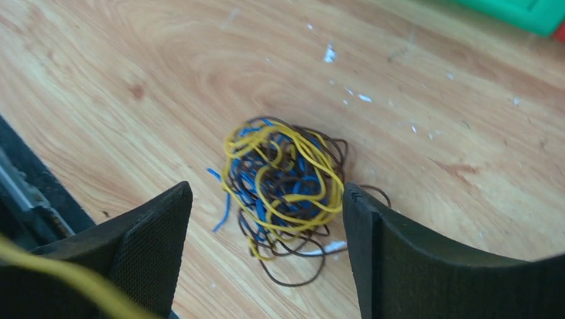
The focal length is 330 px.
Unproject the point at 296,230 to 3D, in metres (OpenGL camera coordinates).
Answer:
(0.008, -0.041, -0.191)

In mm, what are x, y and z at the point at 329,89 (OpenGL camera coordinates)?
(33, 50, -236)

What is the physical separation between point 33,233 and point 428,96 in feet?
1.17

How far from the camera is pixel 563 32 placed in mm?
165

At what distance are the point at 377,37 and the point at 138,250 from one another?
20.4 centimetres

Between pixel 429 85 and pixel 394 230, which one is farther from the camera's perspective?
pixel 429 85

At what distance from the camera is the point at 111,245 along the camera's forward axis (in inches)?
3.16

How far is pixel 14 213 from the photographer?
0.32 metres

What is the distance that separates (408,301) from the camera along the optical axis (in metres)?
0.08

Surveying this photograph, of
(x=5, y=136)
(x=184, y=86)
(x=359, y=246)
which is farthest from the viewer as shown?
(x=5, y=136)

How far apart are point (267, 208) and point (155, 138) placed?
14.2 centimetres

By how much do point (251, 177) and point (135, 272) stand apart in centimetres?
11.0

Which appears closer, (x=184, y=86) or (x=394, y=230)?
(x=394, y=230)

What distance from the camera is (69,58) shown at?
0.33 meters

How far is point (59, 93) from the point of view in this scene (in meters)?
0.33

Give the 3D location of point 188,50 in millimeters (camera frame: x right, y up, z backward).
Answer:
(-80, 94, -281)

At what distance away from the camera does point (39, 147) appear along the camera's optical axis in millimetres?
329

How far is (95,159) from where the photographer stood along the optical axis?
0.988ft

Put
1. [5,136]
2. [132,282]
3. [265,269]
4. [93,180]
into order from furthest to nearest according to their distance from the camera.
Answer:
[5,136] > [93,180] > [265,269] > [132,282]

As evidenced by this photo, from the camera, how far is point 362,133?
22.4cm

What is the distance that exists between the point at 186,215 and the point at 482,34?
0.21 m

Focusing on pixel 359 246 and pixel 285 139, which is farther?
pixel 285 139

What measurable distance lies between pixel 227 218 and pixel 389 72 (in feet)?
0.51
